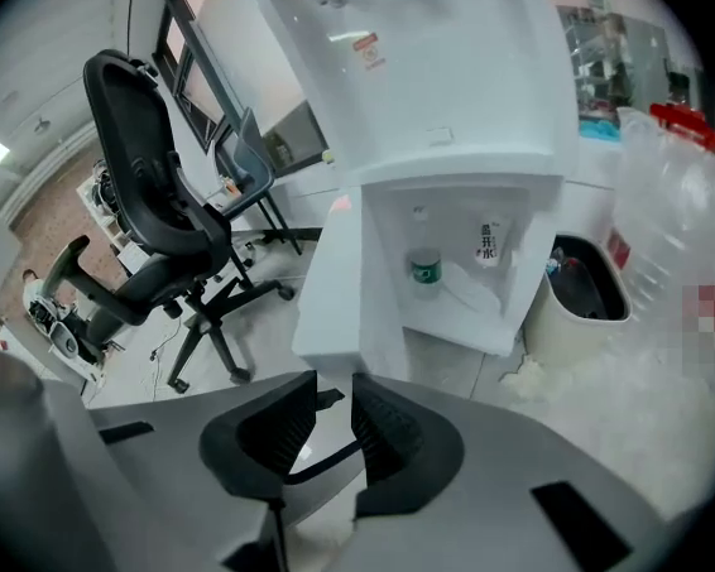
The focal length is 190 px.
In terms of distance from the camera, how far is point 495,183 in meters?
0.18

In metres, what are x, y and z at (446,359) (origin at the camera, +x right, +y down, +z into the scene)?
(0.217, 0.176, 0.430)

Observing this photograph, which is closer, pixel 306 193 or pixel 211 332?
pixel 211 332

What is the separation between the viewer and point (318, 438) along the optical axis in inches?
14.46

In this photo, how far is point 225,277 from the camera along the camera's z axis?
121.4cm

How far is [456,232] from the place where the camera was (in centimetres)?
36.8

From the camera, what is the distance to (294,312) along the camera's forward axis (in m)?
0.72

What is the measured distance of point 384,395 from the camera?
0.274ft

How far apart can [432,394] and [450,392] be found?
0.39 m

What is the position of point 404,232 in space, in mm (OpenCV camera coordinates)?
(97, -108, 379)

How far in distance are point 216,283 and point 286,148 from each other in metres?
1.13

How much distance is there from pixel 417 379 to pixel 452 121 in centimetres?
47.5

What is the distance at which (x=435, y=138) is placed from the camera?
0.19 m

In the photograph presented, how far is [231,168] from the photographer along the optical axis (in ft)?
5.47

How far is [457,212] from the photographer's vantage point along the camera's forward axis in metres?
0.34

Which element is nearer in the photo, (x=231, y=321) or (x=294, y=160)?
(x=231, y=321)

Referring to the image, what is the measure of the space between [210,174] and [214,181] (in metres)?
0.08

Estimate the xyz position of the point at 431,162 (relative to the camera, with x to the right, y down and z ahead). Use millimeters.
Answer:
(87, -141, 191)

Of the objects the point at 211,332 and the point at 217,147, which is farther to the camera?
the point at 217,147

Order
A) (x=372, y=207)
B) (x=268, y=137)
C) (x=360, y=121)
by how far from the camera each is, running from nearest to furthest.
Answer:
1. (x=360, y=121)
2. (x=372, y=207)
3. (x=268, y=137)

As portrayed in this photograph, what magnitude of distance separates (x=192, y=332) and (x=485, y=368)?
969mm

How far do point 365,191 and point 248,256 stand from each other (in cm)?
139.4

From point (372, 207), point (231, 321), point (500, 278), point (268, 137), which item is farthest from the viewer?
point (268, 137)
